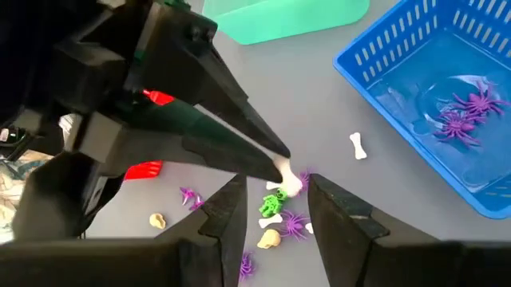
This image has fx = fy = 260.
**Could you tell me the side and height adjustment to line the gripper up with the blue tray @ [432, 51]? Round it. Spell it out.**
fifteen centimetres to the right / five centimetres up

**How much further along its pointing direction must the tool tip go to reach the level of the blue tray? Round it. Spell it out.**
fifteen centimetres

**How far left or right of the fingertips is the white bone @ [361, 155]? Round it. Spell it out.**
nine centimetres to the right

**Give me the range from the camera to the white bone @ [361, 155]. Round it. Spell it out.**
twenty-three centimetres

